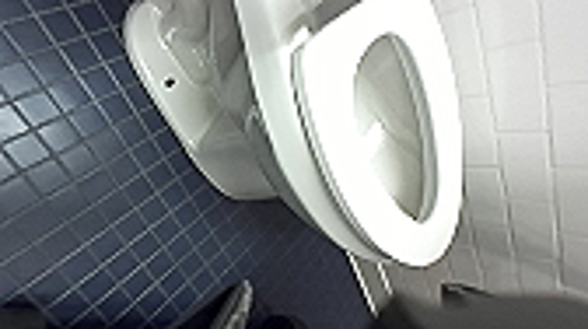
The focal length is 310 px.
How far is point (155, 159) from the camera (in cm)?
63.8
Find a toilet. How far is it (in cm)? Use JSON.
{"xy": [302, 85], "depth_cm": 33.6}
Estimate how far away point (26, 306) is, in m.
0.498
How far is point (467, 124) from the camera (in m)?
0.602
